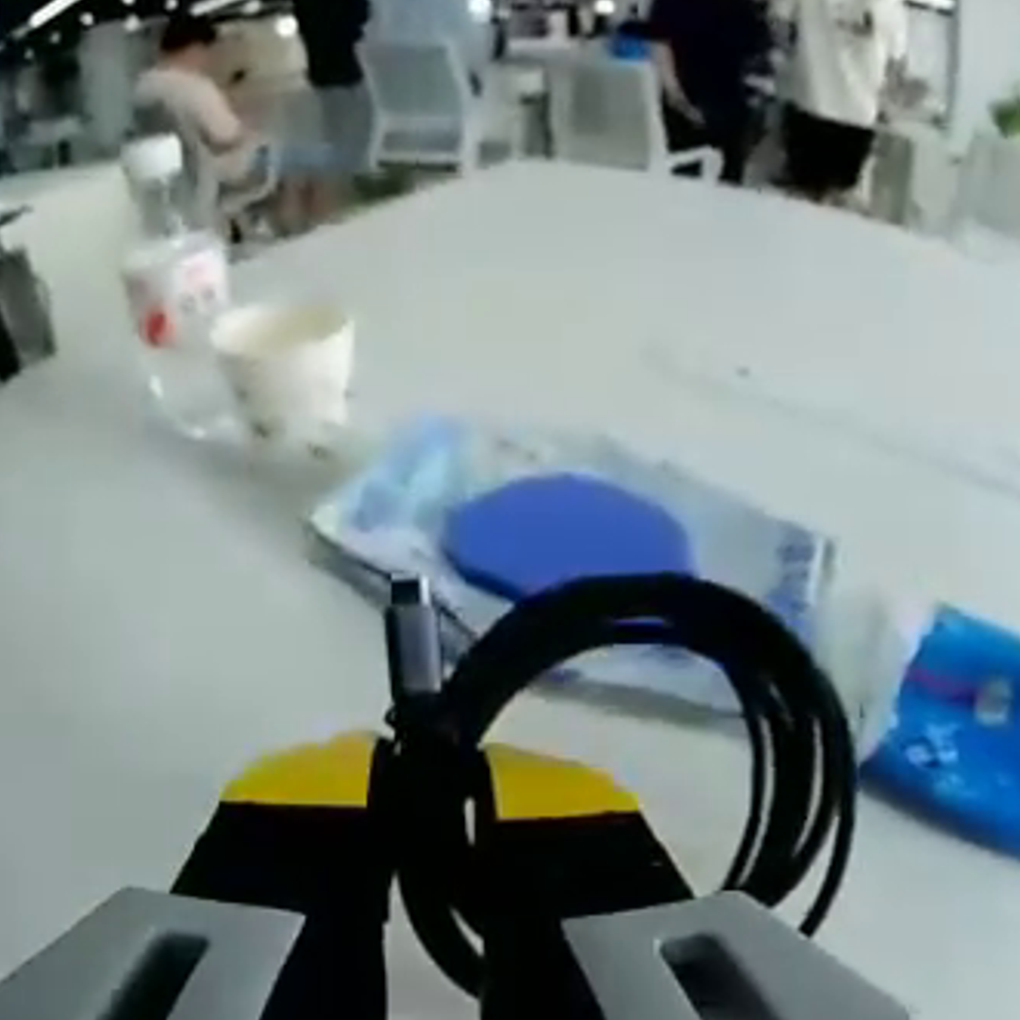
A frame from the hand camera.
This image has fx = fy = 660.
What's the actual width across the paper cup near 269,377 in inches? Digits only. 2.3
